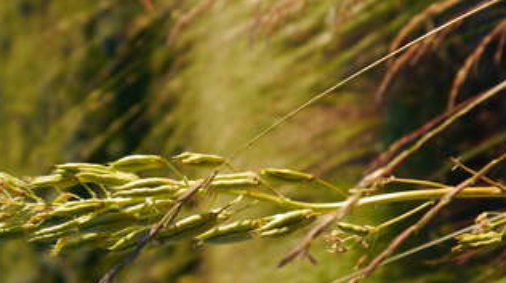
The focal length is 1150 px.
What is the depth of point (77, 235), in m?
0.308
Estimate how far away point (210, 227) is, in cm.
31.4
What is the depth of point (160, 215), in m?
0.311
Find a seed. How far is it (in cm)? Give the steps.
Pixel: (151, 183)
Edge pixels: (117, 187), (181, 183)
Size in the image = √((181 − 117)² + (187 − 183)²) = 64 px
Actual size ≈ 1.7 cm
Depth = focal length × actual size / size in the image = 1150 × 1.7 / 64 = 30.5 cm
